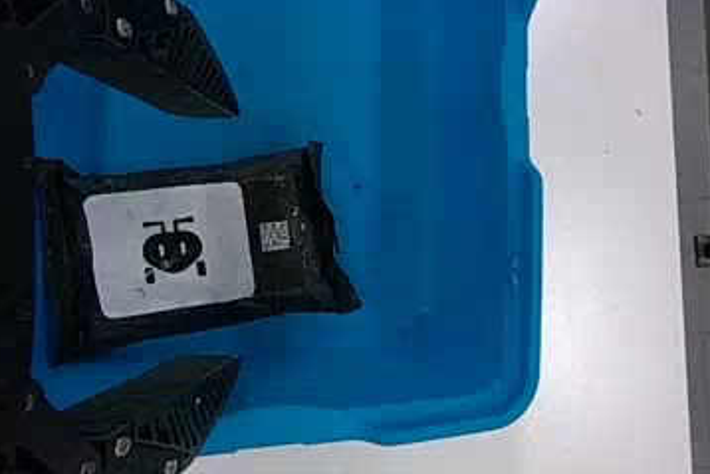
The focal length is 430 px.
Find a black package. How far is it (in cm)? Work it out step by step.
Pixel: (191, 250)
Endpoints: (47, 262), (333, 230)
Apparent size = √((333 − 47)² + (262 − 230)²) = 288 px
True size ≈ 12.7 cm
Depth = focal length × true size / apparent size = 430 × 12.7 / 288 = 19.0 cm
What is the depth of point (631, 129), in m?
0.320
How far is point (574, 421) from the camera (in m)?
0.288
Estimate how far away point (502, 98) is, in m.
0.211
